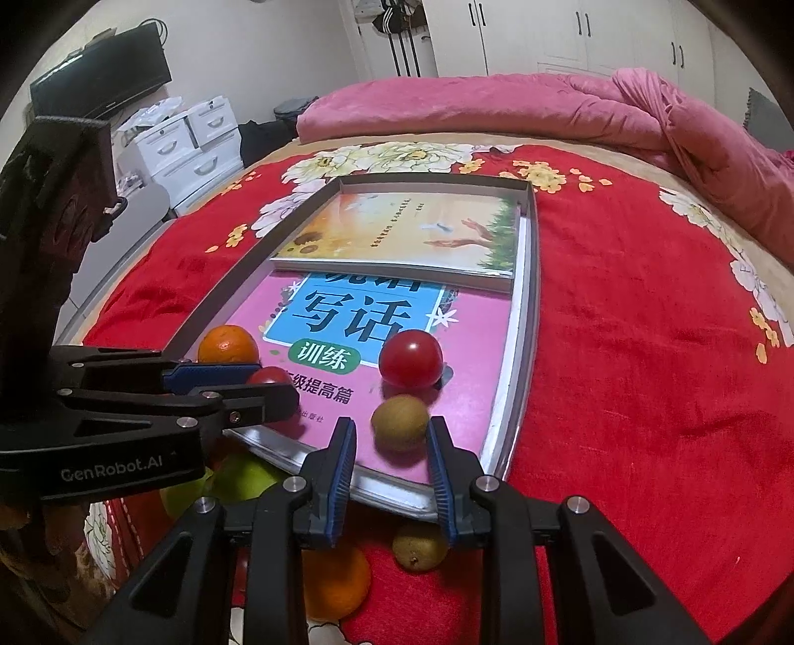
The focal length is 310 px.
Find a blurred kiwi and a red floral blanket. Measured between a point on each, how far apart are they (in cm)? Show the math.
Blurred kiwi: at (401, 422), depth ≈ 12.2 cm
Red floral blanket: at (645, 347), depth ≈ 14.0 cm
Difference across the image ≈ 15.5 cm
Depth difference = 14.0 − 12.2 = 1.8 cm
Total distance = √(difference across the image² + depth difference²) = √(15.5² + 1.8²) = 15.6 cm
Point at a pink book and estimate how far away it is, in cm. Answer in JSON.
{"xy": [476, 327], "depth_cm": 18.0}
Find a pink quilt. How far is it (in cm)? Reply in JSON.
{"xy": [496, 103], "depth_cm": 45.4}
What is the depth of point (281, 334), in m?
0.204
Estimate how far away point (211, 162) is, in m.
1.069
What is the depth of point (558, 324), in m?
0.167
